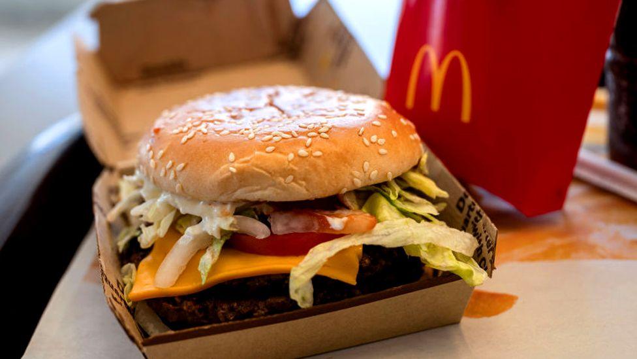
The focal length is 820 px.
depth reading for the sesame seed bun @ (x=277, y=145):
294 millimeters
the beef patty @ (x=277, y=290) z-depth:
294 millimeters
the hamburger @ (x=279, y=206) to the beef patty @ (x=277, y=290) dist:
32 millimeters
